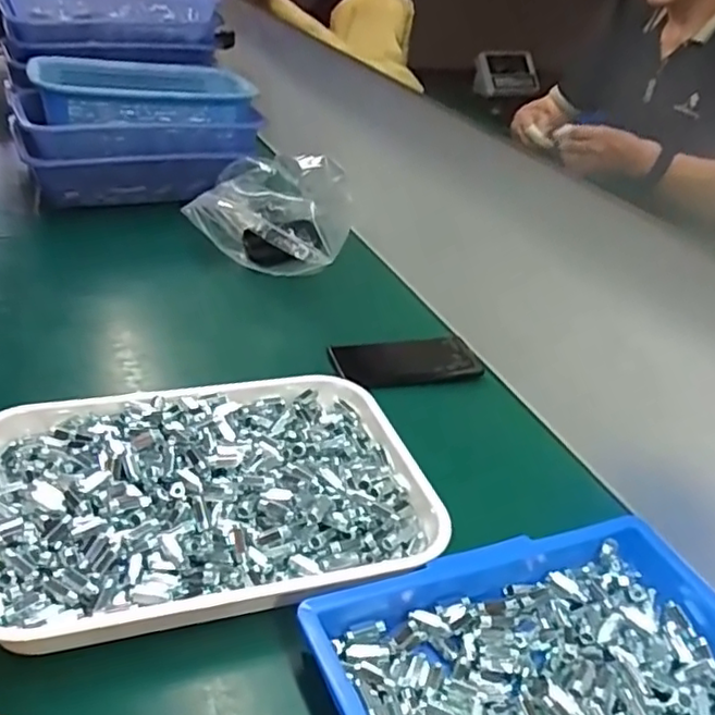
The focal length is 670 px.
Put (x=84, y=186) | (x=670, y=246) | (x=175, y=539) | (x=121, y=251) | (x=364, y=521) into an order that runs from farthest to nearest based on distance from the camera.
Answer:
(x=84, y=186) → (x=121, y=251) → (x=670, y=246) → (x=364, y=521) → (x=175, y=539)

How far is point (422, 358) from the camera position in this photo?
29.61 inches

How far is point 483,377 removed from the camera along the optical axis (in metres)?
0.752

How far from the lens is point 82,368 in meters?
0.706

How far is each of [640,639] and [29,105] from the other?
44.26 inches

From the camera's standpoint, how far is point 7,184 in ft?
3.744

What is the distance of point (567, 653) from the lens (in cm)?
45.1

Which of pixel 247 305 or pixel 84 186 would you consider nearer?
pixel 247 305

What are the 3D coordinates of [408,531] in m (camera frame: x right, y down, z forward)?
(0.038, 0.134, 0.508)

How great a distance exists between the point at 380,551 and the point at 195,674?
15.9 centimetres

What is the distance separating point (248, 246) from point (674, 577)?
0.650 m

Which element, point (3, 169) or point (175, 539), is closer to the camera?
point (175, 539)

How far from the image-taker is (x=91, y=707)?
1.276 feet

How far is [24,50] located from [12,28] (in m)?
0.036

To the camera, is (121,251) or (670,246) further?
(121,251)

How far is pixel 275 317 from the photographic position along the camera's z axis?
2.782 ft

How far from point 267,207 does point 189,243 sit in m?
0.116

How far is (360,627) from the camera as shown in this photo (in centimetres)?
43.7

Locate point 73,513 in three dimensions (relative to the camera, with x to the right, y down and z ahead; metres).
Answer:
(-0.207, 0.113, 0.461)

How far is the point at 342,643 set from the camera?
42.9cm

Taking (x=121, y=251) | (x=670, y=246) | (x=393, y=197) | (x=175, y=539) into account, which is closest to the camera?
(x=175, y=539)

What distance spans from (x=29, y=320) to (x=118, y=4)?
0.724 meters

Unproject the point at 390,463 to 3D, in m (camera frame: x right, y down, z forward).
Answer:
(0.026, 0.090, 0.563)
